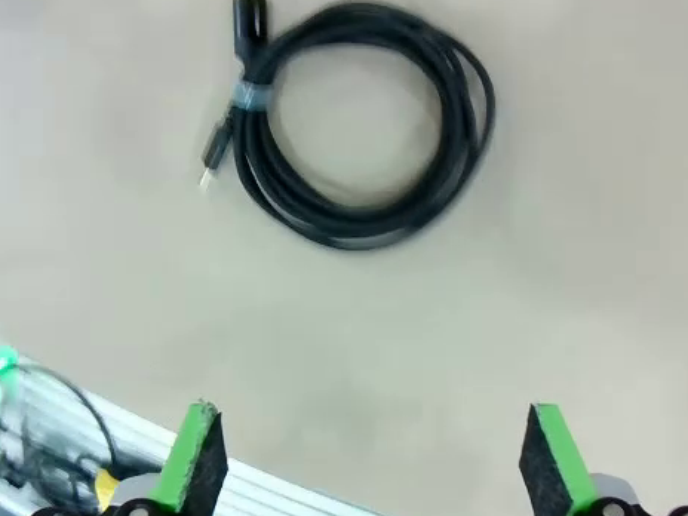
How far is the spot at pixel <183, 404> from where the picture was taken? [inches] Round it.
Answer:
about 14 inches
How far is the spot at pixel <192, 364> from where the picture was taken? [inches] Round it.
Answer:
about 14 inches
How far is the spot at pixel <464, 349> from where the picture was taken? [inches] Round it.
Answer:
about 12 inches
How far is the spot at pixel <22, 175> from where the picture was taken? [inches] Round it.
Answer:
about 12 inches
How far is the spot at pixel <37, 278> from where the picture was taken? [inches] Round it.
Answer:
about 13 inches
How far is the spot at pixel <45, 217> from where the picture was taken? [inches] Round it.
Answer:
about 13 inches
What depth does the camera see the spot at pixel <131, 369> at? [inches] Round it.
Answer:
about 14 inches
